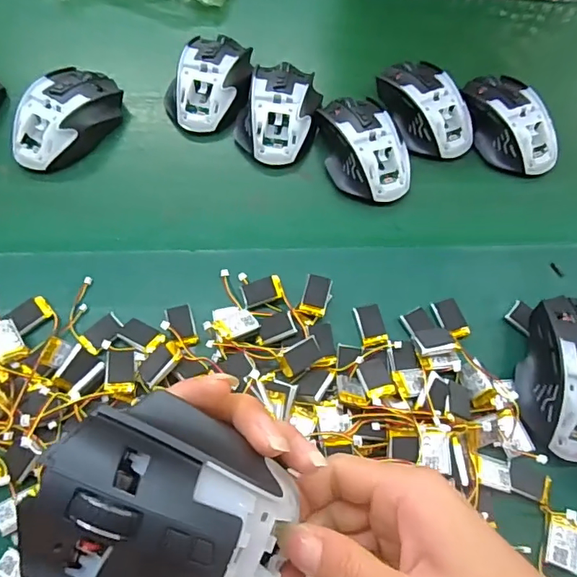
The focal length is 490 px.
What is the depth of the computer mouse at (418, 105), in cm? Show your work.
Edges: (401, 62), (456, 158)
Physical span ≈ 10.7 cm
Apparent span = √((456 - 401)² + (158 - 62)²) = 111 px
Distance from the camera = focal length · physical span / apparent span = 490 · 10.7 / 111 = 47.2 cm
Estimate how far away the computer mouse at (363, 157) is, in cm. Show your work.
Edges: (367, 98), (367, 200)
Physical span ≈ 9.4 cm
Apparent span = 200 - 98 = 102 px
Distance from the camera = focal length · physical span / apparent span = 490 · 9.4 / 102 = 45.2 cm
